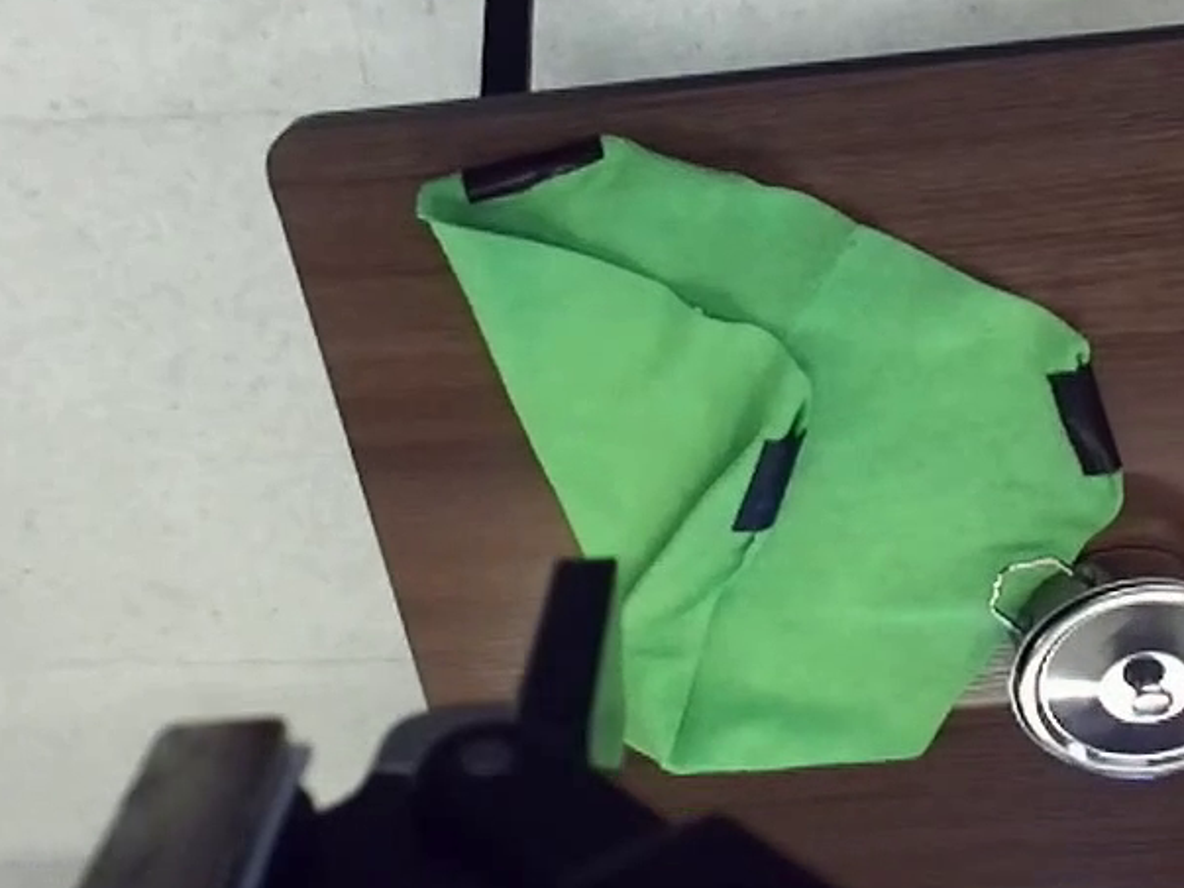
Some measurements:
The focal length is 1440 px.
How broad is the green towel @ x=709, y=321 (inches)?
7.9

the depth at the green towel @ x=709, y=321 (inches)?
20.2

